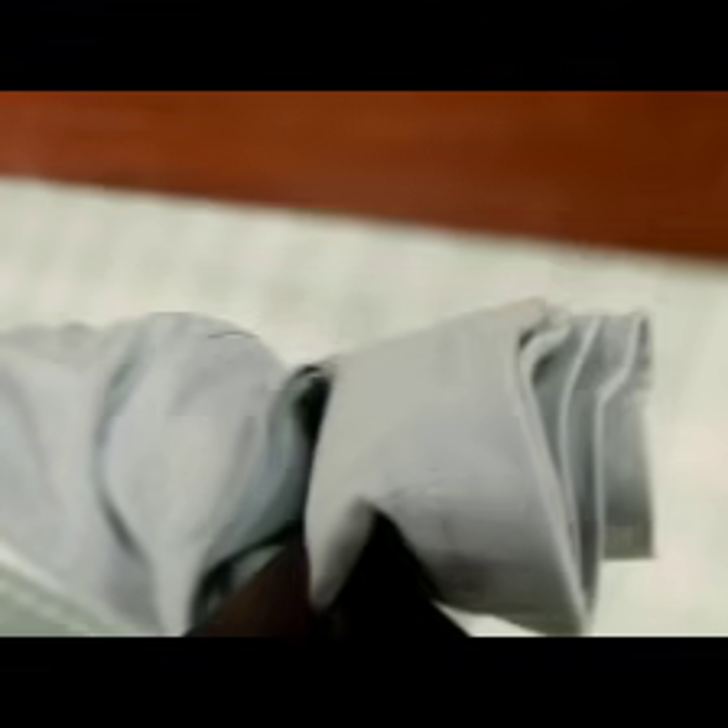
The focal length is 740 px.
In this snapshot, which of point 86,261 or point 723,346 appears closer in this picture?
point 723,346

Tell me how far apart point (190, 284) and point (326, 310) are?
145mm

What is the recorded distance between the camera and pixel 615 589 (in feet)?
1.547

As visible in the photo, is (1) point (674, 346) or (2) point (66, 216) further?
(2) point (66, 216)

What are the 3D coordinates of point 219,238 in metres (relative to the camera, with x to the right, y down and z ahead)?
(-0.088, -0.150, 0.674)

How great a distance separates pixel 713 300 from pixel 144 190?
515 mm

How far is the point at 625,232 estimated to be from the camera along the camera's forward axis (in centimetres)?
52.2

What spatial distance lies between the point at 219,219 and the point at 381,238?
0.542 ft

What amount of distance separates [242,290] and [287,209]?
8.3 centimetres

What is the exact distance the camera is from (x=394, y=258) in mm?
592

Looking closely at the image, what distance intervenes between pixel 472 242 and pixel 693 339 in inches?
6.76

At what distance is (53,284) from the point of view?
75.3 centimetres

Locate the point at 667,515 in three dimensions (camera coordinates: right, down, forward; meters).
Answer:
(0.221, 0.070, 0.470)

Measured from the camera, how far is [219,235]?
675 mm

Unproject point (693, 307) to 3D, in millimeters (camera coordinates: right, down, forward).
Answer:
(249, -64, 492)

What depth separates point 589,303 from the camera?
0.518 metres

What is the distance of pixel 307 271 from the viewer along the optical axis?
626 millimetres

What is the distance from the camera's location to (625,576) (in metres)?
0.471

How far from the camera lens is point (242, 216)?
0.671 meters

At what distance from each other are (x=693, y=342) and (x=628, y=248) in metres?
0.083
